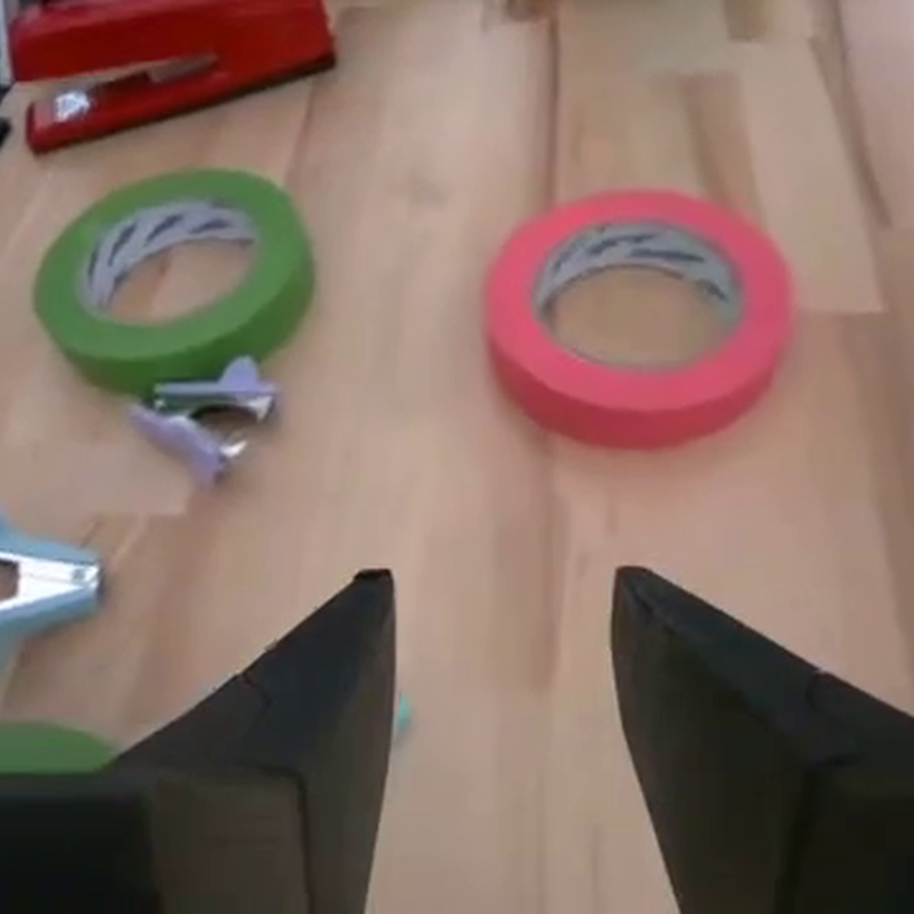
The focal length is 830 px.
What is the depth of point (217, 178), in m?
0.394
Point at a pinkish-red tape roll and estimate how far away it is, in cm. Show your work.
Location: (623, 407)
Edges: (488, 319), (790, 319)
Span in the image = 790 − 488 = 302 px
Actual span ≈ 11.3 cm
Depth = focal length × actual span ÷ span in the image = 830 × 11.3 ÷ 302 = 31.1 cm
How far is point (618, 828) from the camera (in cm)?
23.8
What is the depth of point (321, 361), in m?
0.351
